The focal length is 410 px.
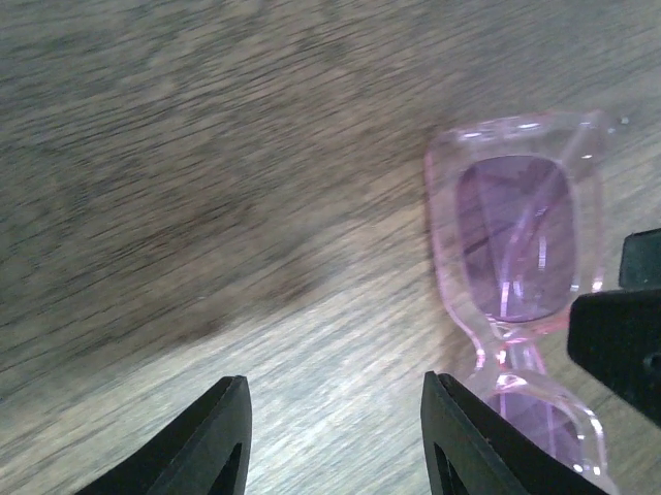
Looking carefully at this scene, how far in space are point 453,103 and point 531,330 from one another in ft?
0.279

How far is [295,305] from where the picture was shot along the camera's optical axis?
12.0cm

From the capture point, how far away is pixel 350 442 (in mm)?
136

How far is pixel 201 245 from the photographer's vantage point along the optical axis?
107 millimetres

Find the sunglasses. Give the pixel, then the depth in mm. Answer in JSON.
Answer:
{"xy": [516, 237], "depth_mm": 145}

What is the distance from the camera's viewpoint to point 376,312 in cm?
13.0

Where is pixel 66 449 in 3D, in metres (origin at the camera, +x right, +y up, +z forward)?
(-0.070, -0.051, 0.104)

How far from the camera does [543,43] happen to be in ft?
0.446

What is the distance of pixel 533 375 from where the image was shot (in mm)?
145

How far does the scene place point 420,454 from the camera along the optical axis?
0.484 ft

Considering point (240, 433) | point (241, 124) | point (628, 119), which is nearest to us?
point (240, 433)

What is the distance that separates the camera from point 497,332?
0.143 metres

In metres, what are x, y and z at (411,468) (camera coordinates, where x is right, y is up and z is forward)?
(0.028, -0.080, 0.147)

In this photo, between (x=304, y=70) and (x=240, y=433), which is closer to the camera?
(x=240, y=433)

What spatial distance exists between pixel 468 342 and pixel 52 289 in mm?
129

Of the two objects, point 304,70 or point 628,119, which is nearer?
point 304,70

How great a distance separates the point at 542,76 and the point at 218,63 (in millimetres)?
108

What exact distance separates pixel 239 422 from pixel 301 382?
42mm
